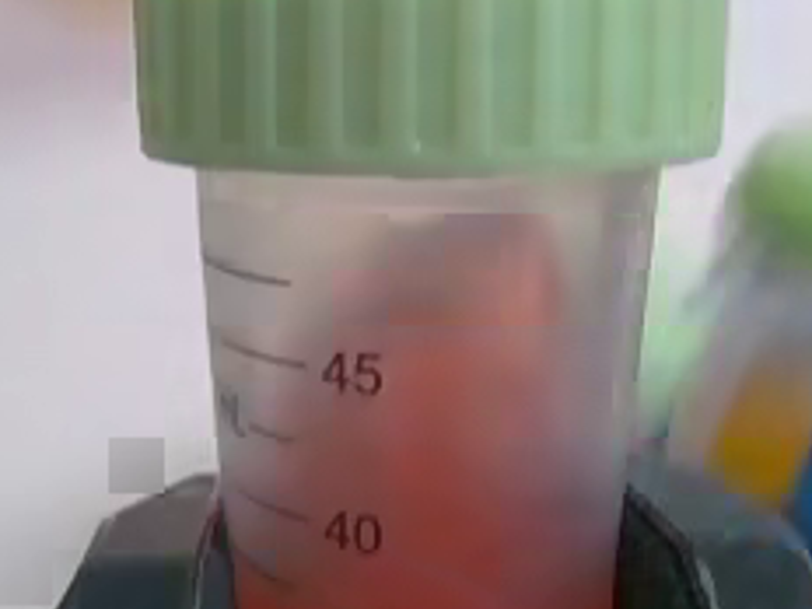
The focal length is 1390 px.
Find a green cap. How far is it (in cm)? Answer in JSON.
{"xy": [442, 50], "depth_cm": 6.5}
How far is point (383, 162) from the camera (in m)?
0.07
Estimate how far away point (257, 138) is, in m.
0.07
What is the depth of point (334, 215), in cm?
7.0
